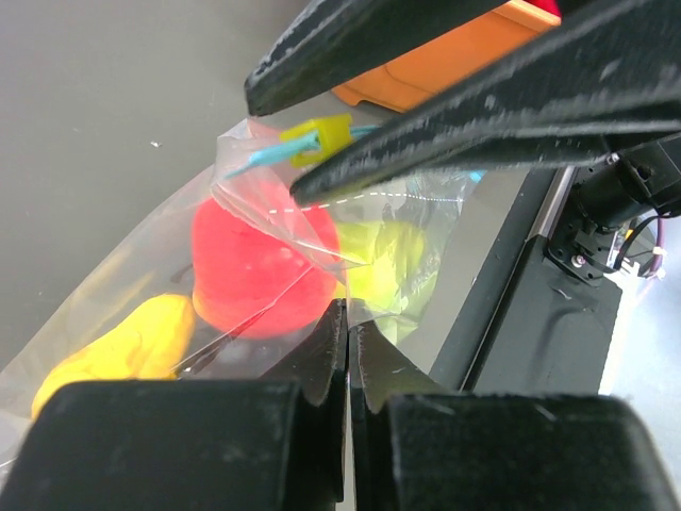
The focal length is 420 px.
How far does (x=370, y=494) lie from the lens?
0.204 feet

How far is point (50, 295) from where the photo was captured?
0.930 feet

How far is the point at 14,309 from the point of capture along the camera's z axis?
274 millimetres

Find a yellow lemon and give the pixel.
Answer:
(127,340)

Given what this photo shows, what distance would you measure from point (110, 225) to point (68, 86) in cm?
13.2

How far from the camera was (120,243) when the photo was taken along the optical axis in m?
0.310

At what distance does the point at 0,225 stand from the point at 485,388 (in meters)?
0.395

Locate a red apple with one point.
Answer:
(250, 266)

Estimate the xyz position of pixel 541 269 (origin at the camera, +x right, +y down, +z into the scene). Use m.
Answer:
(0.201, 0.014, 0.426)

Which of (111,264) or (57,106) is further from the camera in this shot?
(57,106)

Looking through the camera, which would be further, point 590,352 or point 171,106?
point 590,352

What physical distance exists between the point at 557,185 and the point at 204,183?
1.274ft

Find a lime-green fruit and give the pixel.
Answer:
[388, 256]

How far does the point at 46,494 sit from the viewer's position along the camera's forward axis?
0.029 meters

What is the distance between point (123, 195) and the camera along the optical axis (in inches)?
12.76

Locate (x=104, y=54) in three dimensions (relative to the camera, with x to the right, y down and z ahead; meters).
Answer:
(-0.213, -0.178, 0.363)

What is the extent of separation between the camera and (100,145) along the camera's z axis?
33.2 centimetres

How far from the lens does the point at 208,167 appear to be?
0.355m

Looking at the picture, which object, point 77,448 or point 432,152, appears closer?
point 77,448

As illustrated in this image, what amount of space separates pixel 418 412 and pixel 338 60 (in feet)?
0.220
